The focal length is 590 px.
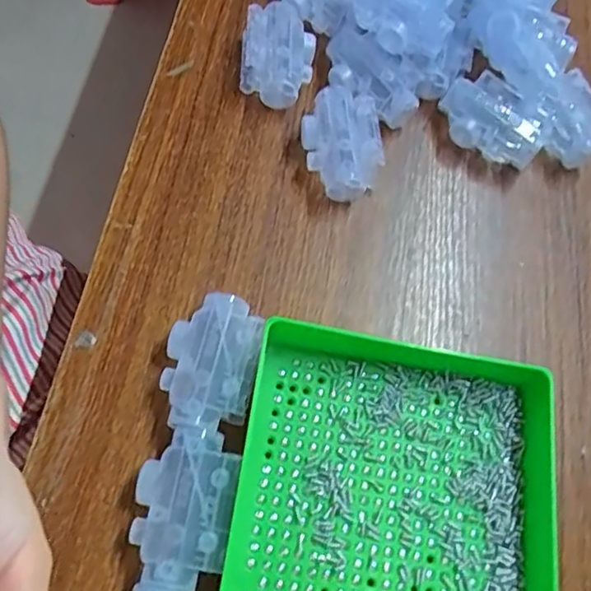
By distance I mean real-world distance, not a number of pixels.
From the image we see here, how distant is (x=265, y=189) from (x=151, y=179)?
68 millimetres

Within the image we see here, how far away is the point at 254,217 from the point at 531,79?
19.6 centimetres

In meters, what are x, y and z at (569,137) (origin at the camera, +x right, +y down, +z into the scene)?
(0.172, -0.099, 0.373)

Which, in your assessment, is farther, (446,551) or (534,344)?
(534,344)

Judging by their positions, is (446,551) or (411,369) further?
(411,369)

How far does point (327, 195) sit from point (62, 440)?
0.200 metres

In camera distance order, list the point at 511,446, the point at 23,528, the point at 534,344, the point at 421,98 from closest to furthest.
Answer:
the point at 23,528
the point at 511,446
the point at 534,344
the point at 421,98

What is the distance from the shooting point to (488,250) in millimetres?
365

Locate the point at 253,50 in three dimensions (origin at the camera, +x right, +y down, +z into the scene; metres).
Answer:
(-0.026, -0.150, 0.363)

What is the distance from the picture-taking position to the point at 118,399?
30.2cm

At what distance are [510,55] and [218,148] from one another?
19.2cm

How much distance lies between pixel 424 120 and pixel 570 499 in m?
0.248

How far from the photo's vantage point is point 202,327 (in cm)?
30.1

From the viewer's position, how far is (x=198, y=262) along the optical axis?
336 millimetres

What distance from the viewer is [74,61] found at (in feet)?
3.998

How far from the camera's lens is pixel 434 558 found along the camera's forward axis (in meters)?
0.282

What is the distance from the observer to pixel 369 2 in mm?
368

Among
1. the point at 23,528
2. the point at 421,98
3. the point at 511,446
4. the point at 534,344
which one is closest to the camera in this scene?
the point at 23,528

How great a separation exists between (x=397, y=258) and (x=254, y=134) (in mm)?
119

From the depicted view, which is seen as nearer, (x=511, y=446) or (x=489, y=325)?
(x=511, y=446)

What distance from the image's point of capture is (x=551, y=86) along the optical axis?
36.7cm

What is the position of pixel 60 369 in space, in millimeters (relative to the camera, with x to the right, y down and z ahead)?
(-121, 38, 304)

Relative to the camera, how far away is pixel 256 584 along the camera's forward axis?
0.269 meters
